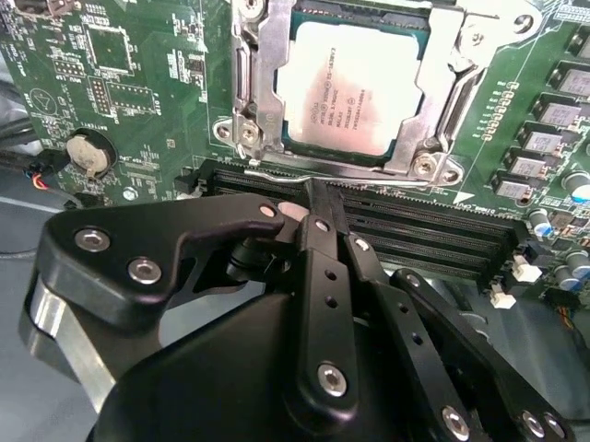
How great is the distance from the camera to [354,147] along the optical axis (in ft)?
0.459

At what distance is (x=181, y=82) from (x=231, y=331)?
110mm

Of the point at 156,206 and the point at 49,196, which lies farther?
the point at 49,196

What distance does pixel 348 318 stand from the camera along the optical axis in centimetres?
8.1

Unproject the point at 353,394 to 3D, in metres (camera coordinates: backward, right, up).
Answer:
(-0.063, 0.010, -0.030)

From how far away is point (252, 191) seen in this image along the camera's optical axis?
166 millimetres

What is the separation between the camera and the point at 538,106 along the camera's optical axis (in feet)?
0.399

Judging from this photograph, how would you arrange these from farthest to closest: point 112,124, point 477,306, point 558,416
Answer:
point 477,306, point 112,124, point 558,416

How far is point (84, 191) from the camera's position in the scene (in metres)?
0.199

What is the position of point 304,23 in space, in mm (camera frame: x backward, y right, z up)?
(-115, 4, 62)

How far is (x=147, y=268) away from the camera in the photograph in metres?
0.070

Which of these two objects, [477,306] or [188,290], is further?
[477,306]

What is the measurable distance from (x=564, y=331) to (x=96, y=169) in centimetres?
24.0

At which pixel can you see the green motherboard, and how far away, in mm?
[139, 83], 149 mm

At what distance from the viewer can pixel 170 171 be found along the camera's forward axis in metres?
0.177

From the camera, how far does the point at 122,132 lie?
0.548 feet

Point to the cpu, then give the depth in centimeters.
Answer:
(355, 87), 12.4 centimeters

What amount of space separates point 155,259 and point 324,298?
0.038 meters

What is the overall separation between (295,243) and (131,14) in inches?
4.04
